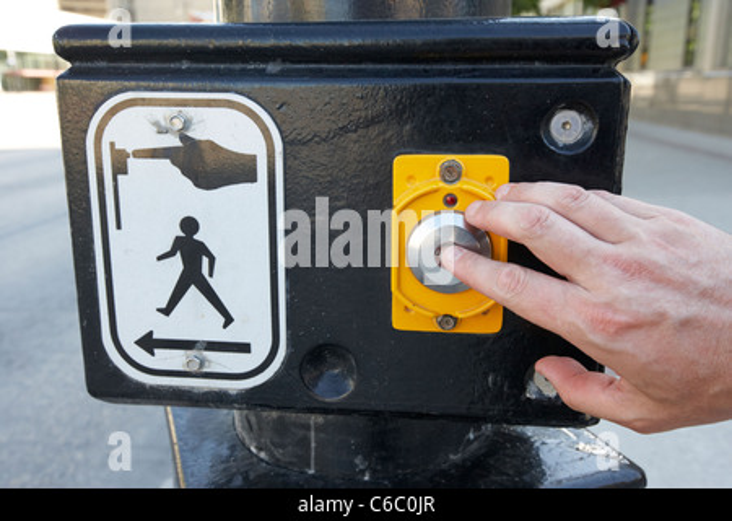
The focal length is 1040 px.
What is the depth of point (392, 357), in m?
0.63
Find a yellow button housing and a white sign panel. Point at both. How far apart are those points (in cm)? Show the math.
Yellow button housing: at (423, 202), depth ≈ 60.7 cm
White sign panel: at (187, 236), depth ≈ 62.6 cm
Offset across the image ≈ 14.2 cm
Depth offset = 62.6 − 60.7 = 1.9 cm
Total distance = √(offset across the image² + depth offset²) = √(14.2² + 1.9²) = 14.3 cm
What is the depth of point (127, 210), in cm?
62.7
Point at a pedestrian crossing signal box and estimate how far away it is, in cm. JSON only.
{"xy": [314, 199], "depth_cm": 61.4}
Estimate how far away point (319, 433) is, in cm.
76.2
